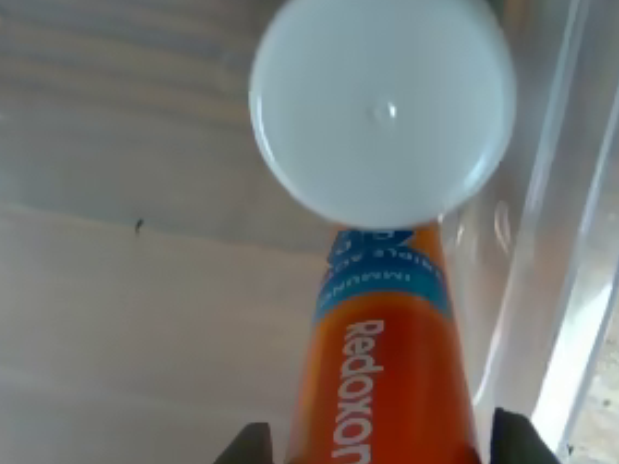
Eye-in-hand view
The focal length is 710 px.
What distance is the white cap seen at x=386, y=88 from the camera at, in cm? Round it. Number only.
7
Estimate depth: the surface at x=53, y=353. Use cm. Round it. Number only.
25
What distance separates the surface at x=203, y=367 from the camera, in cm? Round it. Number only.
24
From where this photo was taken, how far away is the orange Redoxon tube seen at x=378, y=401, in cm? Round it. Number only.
9
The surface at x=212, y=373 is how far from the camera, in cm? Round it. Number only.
24
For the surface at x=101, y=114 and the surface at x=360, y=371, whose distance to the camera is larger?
surface at x=101, y=114
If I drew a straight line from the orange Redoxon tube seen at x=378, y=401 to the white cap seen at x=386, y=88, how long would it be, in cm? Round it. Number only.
4
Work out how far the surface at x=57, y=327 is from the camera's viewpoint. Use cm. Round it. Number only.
25
